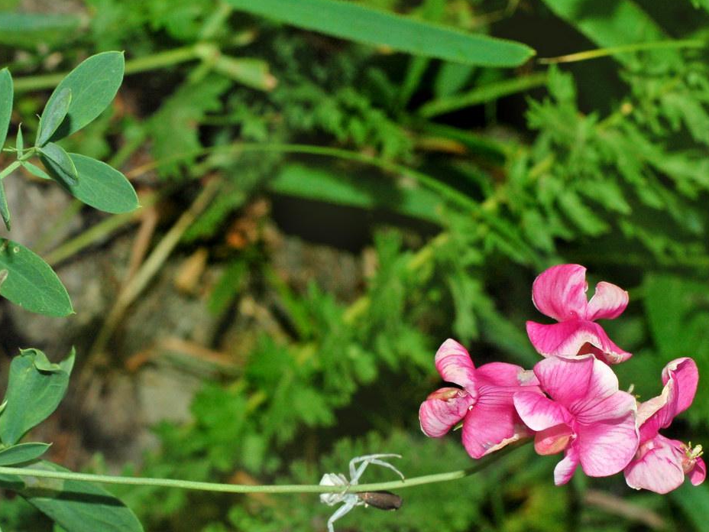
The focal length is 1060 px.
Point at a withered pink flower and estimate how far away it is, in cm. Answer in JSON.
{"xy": [659, 449], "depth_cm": 14.7}
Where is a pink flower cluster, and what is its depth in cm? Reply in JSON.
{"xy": [570, 395], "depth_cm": 14.2}
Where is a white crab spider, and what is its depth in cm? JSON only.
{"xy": [355, 497], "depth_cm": 14.8}
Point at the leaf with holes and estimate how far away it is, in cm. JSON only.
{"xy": [14, 272], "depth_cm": 15.2}
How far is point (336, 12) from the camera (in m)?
0.226
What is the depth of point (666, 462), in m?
0.146
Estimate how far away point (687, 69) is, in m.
0.225
